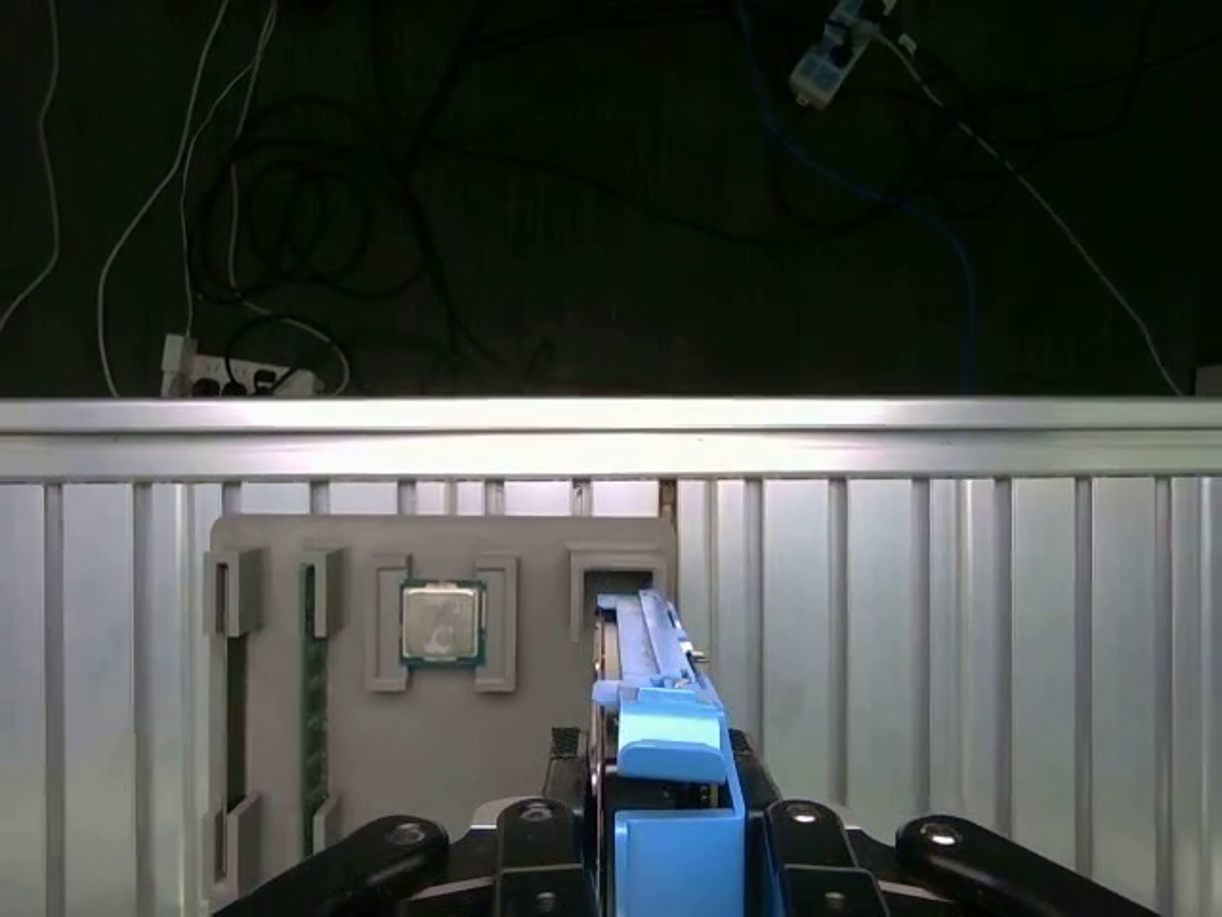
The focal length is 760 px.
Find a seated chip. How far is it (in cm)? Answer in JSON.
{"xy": [443, 612], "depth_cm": 32.3}
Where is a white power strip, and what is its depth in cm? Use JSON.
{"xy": [184, 367], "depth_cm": 113.3}
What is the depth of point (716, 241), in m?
1.19
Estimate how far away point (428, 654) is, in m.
0.32
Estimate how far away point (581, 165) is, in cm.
117.4
